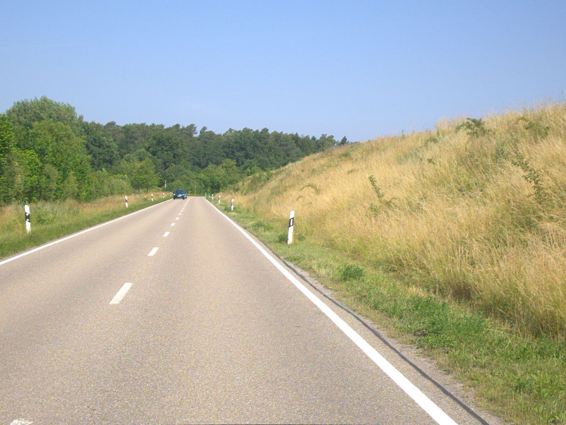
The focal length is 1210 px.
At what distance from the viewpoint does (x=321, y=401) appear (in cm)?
895

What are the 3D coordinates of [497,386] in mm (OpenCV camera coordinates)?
(1712, 1374, 9702)

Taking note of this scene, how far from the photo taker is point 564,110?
34207mm

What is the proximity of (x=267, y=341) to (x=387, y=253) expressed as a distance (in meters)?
14.1

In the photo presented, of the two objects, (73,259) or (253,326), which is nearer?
(253,326)

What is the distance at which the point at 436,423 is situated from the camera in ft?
26.8

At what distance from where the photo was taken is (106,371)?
33.3 ft

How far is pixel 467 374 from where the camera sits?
1034cm

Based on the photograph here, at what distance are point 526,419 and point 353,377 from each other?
2126 mm

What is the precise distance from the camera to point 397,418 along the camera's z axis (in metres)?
8.32

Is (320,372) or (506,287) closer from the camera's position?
(320,372)

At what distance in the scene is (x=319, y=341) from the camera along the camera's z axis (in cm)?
1246

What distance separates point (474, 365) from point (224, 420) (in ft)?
10.5

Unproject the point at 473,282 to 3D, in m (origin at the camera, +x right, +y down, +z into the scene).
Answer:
(2.81, 1.03, 18.01)

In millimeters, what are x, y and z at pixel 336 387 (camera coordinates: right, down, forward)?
(420, 1375, 9593)

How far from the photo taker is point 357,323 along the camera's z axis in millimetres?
14201

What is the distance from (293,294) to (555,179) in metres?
5.47

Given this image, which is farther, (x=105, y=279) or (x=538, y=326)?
(x=105, y=279)

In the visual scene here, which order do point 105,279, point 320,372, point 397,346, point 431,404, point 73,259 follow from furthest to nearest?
point 73,259, point 105,279, point 397,346, point 320,372, point 431,404

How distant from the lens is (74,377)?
32.2ft

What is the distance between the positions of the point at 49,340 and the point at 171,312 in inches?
123

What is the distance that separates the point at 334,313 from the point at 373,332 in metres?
1.91

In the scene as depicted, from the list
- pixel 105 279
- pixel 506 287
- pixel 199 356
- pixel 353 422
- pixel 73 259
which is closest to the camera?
pixel 353 422
